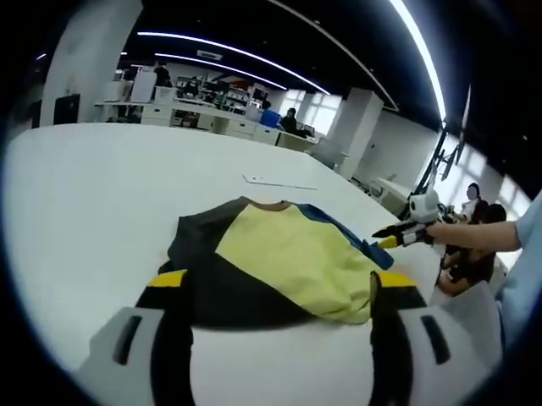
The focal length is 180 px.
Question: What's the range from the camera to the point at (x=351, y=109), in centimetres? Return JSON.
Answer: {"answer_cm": 395.6}

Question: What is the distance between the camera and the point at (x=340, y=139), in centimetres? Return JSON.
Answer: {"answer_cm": 424.7}

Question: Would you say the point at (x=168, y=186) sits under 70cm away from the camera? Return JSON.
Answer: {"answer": true}

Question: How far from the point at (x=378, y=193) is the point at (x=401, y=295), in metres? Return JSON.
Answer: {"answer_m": 3.256}

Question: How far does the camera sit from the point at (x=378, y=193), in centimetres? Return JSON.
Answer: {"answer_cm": 284.6}

